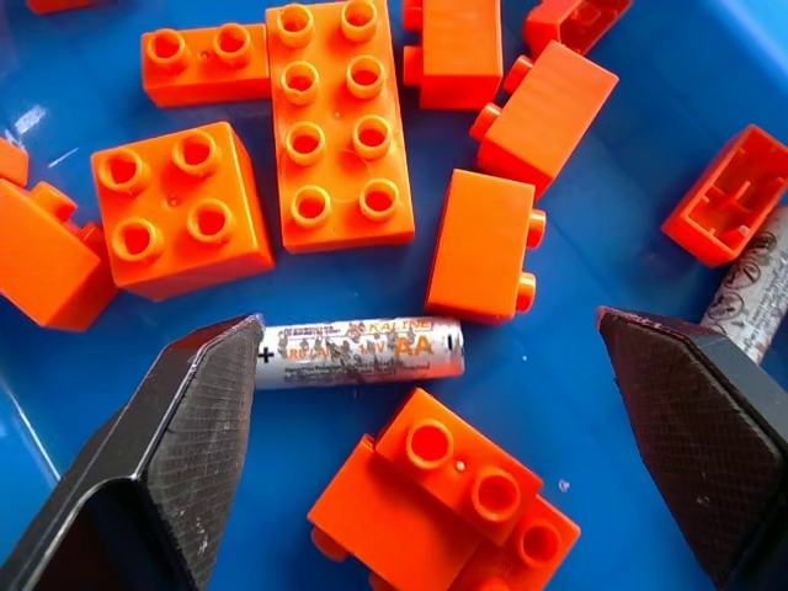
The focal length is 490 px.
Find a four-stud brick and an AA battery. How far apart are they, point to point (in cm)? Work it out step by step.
Four-stud brick: at (180, 209), depth ≈ 10.6 cm
AA battery: at (360, 352), depth ≈ 10.8 cm
Gap across the image ≈ 5.0 cm
Depth gap = 10.8 - 10.6 = 0.2 cm
Total distance = sqrt(gap across the image^2 + depth gap^2) = sqrt(5.0^2 + 0.2^2) = 5.0 cm
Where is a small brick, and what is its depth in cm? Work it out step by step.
Pixel: (486, 246)
Opposite edges: (476, 320), (504, 180)
Apparent size = sqrt((504 - 476)^2 + (320 - 180)^2) = 143 px
Physical size ≈ 3.3 cm
Depth = focal length * physical size / apparent size = 490 * 3.3 / 143 = 11.3 cm
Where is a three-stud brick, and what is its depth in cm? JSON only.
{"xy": [450, 499], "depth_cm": 9.5}
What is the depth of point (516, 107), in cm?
11.6
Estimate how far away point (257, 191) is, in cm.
12.1
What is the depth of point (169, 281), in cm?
10.8
